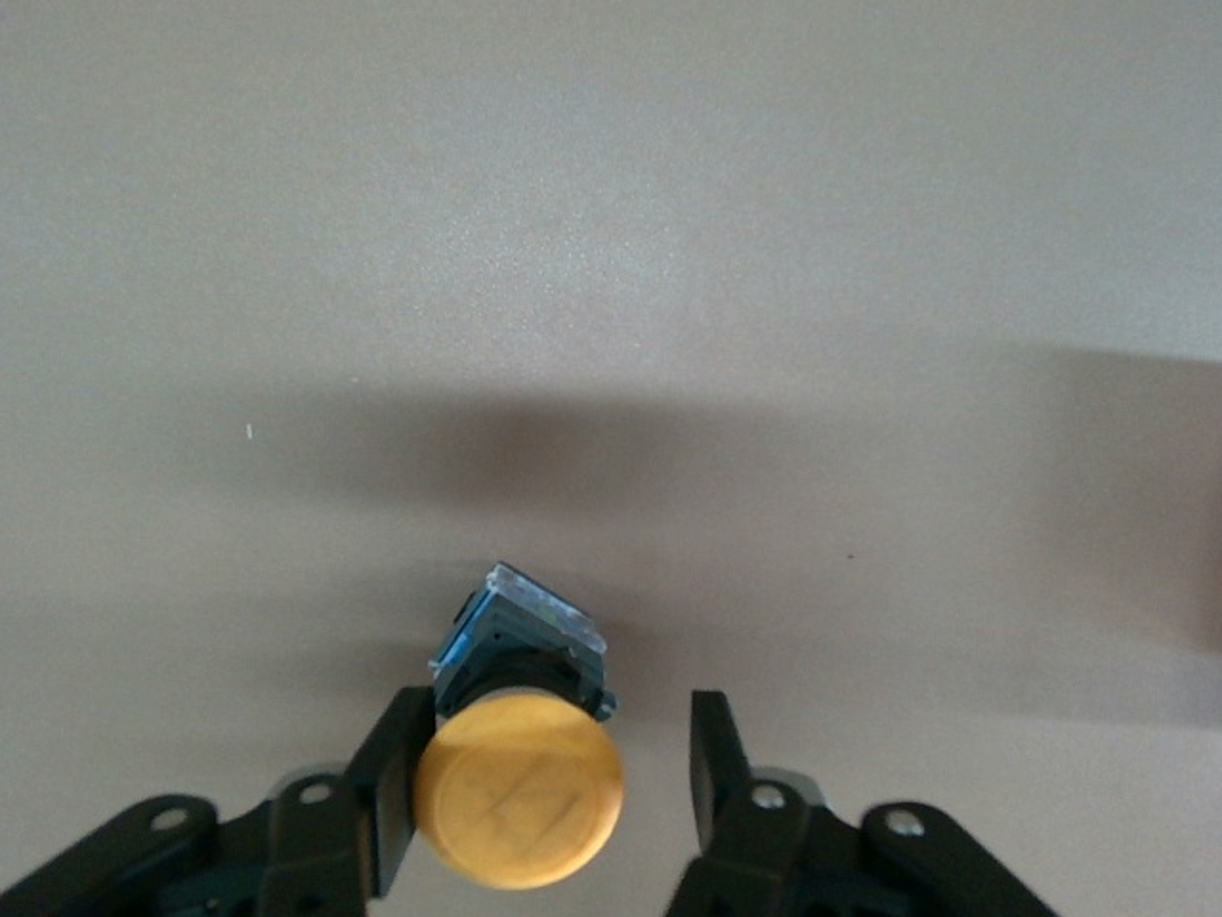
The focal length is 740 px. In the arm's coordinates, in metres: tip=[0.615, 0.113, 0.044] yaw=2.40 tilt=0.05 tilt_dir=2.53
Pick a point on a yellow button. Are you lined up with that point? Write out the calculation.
Yellow button: at (520, 788)
Going straight down, the gripper lands at: (567, 730)
Gap right in the image ≈ -0.007 m
Gap up in the image ≈ 0.010 m (measured parallel to the ground, though from here the point appears below the landing spot)
Image right, in the arm's axes = (cos(yaw), sin(yaw)) = (cos(2.40), sin(2.40)) = (-0.737, 0.675)
Image up, in the arm's axes = (-sin(yaw), cos(yaw)) = (-0.675, -0.737)
Move = gap right × image right + gap up × image up = -0.007 × (-0.737, 0.675) + 0.010 × (-0.675, -0.737) = (-0.002, -0.012) m
Target = tip + move = (0.615, 0.113) + (-0.002, -0.012) = (0.613, 0.101) m
Length of the move = √((-0.002)² + (-0.012)²) = 0.012 m
Lined up (within 0.02 m)? 0.012 < 0.02, so yes
